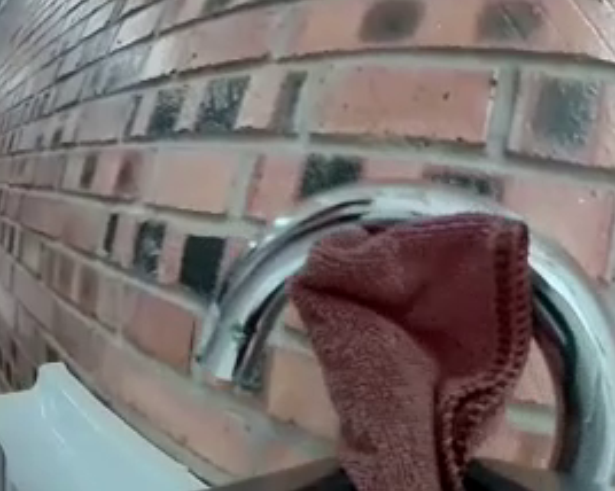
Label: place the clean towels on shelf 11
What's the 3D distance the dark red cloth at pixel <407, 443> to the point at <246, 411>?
185 mm
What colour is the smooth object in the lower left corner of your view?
White
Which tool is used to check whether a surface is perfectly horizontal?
A spirit level
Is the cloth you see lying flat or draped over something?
It is draped over the curved metal pipe.
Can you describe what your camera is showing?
A reddish cloth hangs over a curved, shiny metal pipe in front of a brick wall, with a white surface at the lower left.
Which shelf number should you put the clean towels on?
Shelf 11
